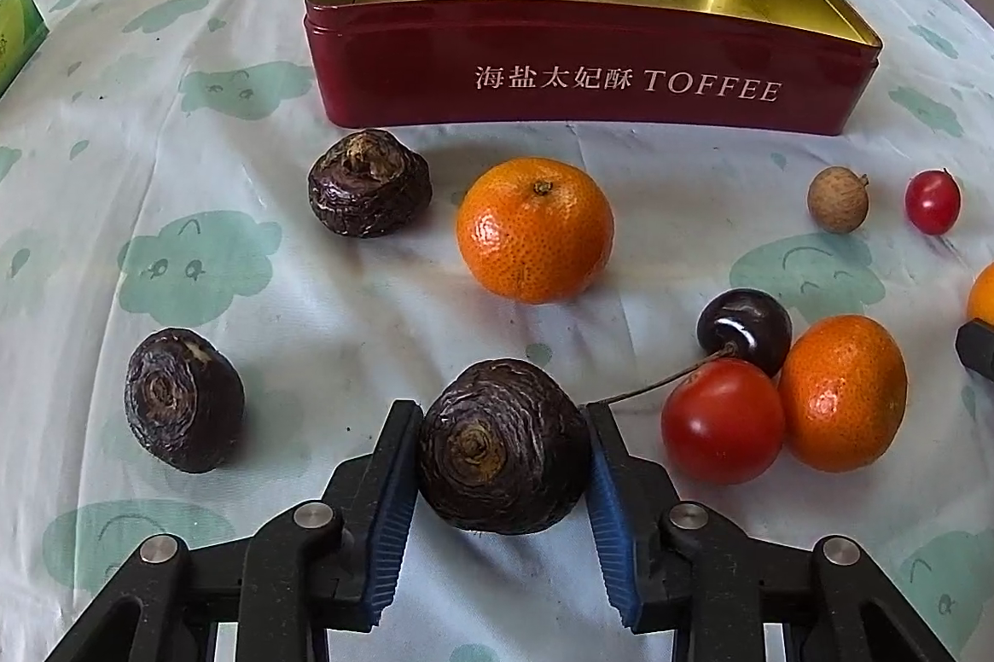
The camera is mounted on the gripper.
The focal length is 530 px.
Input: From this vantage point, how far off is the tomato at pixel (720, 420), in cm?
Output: 10.8 centimeters
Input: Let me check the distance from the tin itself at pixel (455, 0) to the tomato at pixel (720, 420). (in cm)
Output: 14.0 centimeters
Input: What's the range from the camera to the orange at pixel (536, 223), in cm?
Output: 12.9 centimeters
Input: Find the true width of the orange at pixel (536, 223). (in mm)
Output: 41 millimeters
